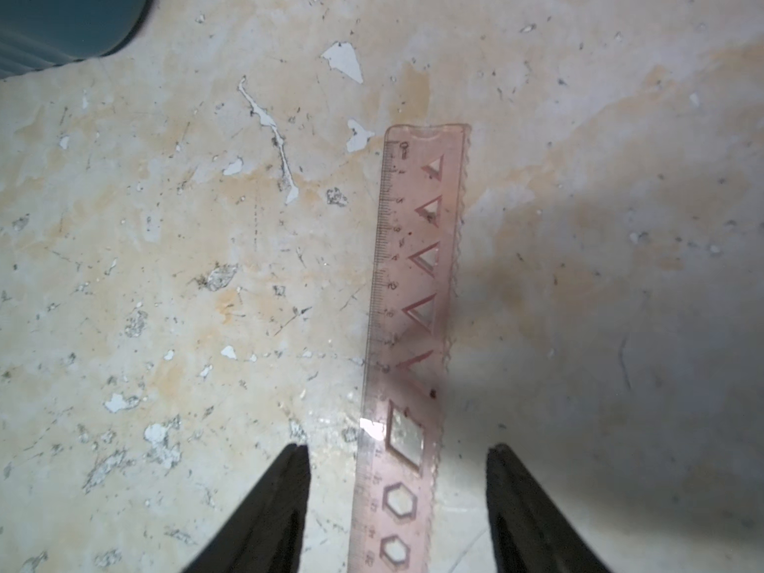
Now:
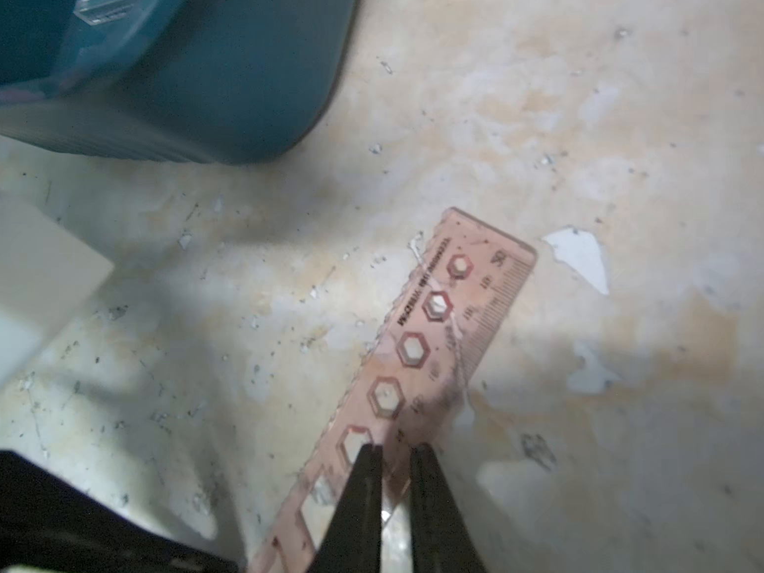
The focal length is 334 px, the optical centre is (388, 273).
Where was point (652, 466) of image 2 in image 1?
[396, 180]
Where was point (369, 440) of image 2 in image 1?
[235, 234]
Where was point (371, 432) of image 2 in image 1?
[237, 229]
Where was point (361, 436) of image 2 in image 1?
[231, 235]
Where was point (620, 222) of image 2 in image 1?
[363, 30]
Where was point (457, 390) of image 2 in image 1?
[285, 179]
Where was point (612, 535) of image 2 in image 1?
[380, 229]
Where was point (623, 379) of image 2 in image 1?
[376, 133]
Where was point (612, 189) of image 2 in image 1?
[356, 8]
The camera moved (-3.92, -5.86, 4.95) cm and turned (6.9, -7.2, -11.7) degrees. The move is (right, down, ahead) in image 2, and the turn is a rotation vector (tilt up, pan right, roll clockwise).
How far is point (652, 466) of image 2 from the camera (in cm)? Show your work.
Match in image 1: (396, 180)
Lens distortion: small, but non-square pixels can throw off triangulation
Estimated depth ≈ 8.0 cm
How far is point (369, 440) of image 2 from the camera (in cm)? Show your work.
Match in image 1: (235, 234)
Lens distortion: small, but non-square pixels can throw off triangulation
Estimated depth ≈ 10.6 cm
